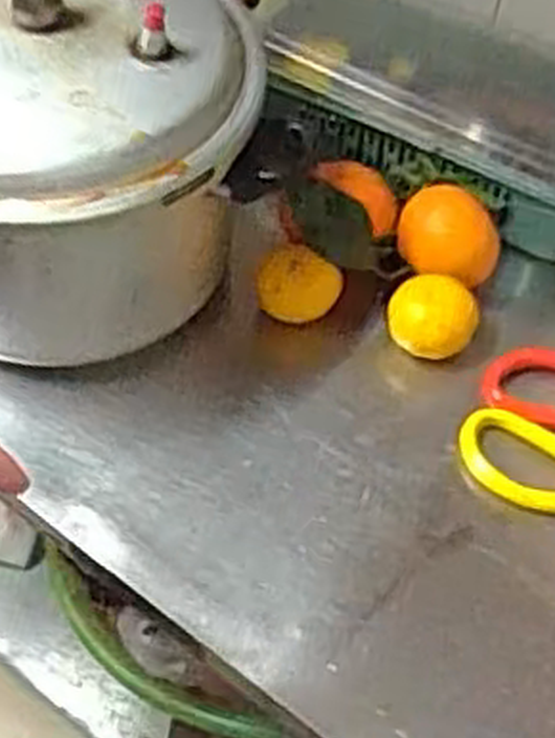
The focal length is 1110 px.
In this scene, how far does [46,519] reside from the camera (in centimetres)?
63.0

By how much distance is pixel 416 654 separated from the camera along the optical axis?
59.0cm

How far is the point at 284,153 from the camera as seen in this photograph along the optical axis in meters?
0.620

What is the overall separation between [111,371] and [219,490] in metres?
0.108

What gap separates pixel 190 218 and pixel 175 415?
0.414 feet

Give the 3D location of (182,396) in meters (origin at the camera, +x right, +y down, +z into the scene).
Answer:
(-0.060, 0.018, 0.696)

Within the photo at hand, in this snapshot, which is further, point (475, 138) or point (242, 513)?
point (475, 138)

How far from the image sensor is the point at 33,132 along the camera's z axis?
58.1 centimetres

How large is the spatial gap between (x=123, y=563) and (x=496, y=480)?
8.84 inches

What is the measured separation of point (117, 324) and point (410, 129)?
0.253m

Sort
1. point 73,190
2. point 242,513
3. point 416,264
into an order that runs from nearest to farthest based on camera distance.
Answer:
point 73,190 → point 242,513 → point 416,264

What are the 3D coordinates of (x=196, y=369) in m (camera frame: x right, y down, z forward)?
(-0.052, 0.001, 0.708)

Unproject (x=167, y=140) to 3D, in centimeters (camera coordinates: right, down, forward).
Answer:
(-5.8, -11.9, 58.6)

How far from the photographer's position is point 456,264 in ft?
2.323

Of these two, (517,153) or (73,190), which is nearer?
(73,190)

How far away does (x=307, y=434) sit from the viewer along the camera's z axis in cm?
68.6

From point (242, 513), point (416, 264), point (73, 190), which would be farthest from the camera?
point (416, 264)

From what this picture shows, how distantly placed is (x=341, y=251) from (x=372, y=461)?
0.143 metres

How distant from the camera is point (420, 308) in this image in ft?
2.290

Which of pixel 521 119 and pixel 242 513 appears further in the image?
pixel 521 119

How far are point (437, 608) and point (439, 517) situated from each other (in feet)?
0.203

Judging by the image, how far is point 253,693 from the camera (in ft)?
1.896

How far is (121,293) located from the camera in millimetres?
640
